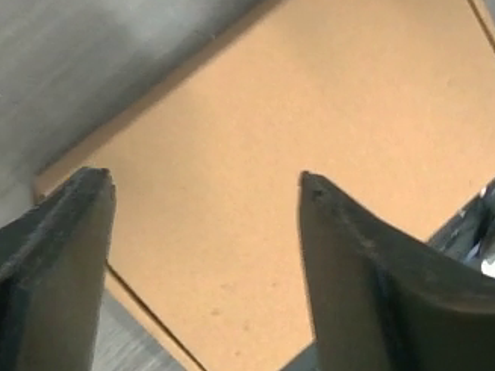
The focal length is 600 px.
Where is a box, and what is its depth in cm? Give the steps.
Pixel: (371, 77)
Opposite edges: (123, 302), (490, 16)
Apparent span = √((490 − 123)² + (302 − 16)²) = 465 px
Physical span ≈ 20.2 cm
Depth = focal length × physical span ÷ apparent span = 600 × 20.2 ÷ 465 = 26.1 cm
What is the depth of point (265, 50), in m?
0.236
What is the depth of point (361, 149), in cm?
25.8
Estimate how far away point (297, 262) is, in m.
0.259
